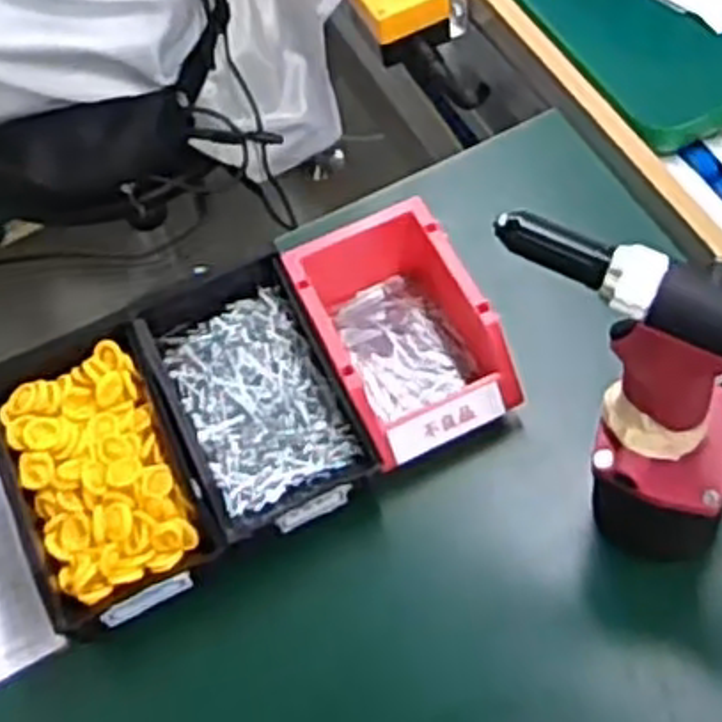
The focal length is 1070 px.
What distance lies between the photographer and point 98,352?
0.718 meters

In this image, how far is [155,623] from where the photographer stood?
2.289ft

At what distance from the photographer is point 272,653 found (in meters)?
0.688

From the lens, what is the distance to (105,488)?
0.683 m

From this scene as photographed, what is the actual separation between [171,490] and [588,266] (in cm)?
31.2

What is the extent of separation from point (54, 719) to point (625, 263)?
17.05 inches

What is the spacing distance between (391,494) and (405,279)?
0.160 m

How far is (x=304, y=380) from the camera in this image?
2.349ft

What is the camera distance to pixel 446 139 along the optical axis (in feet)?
4.040

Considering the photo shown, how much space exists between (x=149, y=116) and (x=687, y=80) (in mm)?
481

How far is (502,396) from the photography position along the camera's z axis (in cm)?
70.7

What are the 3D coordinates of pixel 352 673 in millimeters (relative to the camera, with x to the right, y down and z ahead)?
(-3, 184, 677)

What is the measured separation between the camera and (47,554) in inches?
26.48

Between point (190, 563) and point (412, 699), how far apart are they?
15.5 cm

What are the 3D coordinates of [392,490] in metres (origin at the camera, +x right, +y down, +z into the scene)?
(0.023, 0.083, 0.724)

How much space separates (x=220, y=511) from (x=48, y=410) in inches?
5.44

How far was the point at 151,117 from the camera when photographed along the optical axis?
936 millimetres

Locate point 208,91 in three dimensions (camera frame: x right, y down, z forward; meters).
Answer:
(-0.143, -0.256, 0.998)
